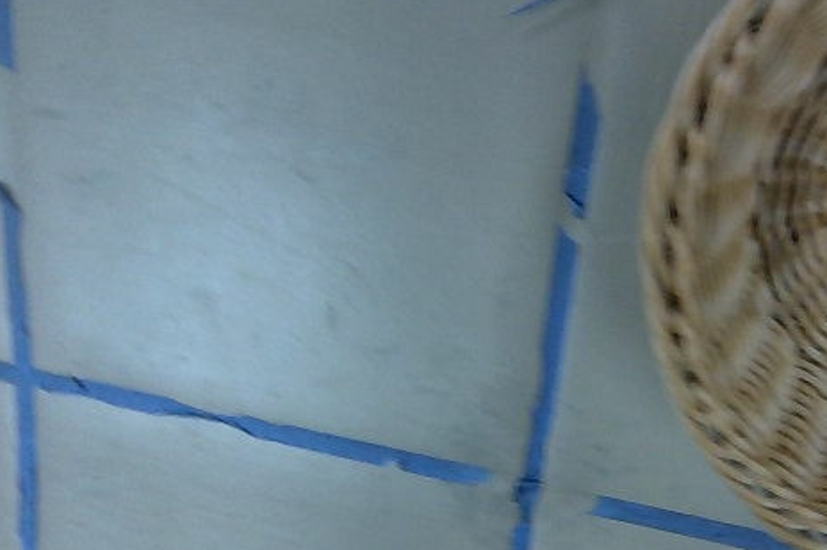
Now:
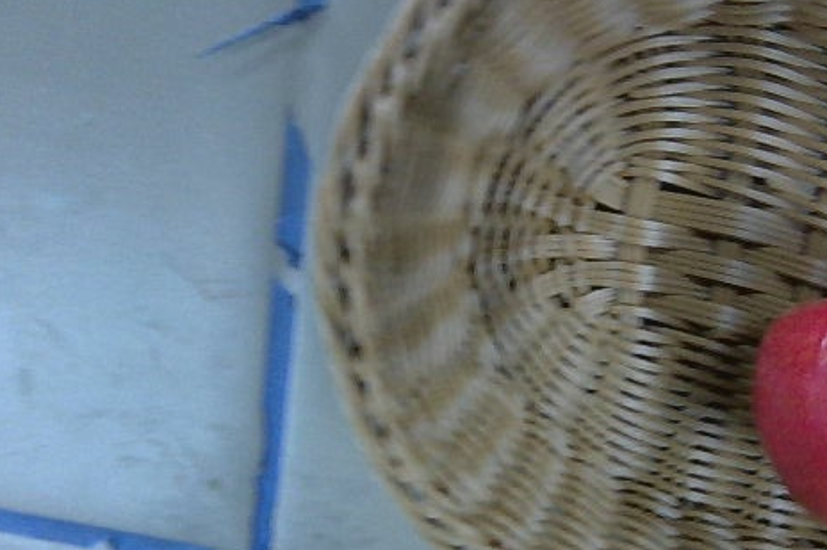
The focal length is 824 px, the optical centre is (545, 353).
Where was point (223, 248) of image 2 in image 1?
[516, 199]
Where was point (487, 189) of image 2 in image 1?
[778, 144]
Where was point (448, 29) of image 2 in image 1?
[797, 3]
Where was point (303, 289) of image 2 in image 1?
[586, 237]
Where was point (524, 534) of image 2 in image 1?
[807, 475]
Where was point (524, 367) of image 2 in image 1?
[799, 316]
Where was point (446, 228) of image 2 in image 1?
[742, 184]
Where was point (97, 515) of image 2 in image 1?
[389, 437]
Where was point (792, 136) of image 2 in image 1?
out of view
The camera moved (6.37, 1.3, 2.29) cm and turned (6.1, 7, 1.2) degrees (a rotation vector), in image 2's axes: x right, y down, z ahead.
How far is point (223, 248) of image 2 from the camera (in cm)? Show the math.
In image 1: (516, 199)
Lens distortion: small
With the camera's turn undone = (516, 199) rotated by (-6.1, -7, -1.2) degrees = (413, 289)
Parallax in x = 413 - 223 = 190 px
Pixels from centre = 413 - 545 = -132 px
Depth = (focal length * move right - pixels from centre * move ahead) / parallax = (824 * 6.37 - (-132) * 2.29) / 190 = (5248.88 - (-302.28)) / 190 = 5551.16 / 190 = 29.2 cm
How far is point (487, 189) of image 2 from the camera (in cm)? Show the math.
In image 1: (778, 144)
Lens distortion: small
With the camera's turn undone = (778, 144) rotated by (-6.1, -7, -1.2) degrees = (665, 236)
Parallax in x = 665 - 487 = 178 px
Pixels from centre = 665 - 545 = 120 px
Depth = (focal length * move right - pixels from centre * move ahead) / parallax = (824 * 6.37 - 120 * 2.29) / 178 = (5248.88 - 274.8) / 178 = 4974.08 / 178 = 27.9 cm
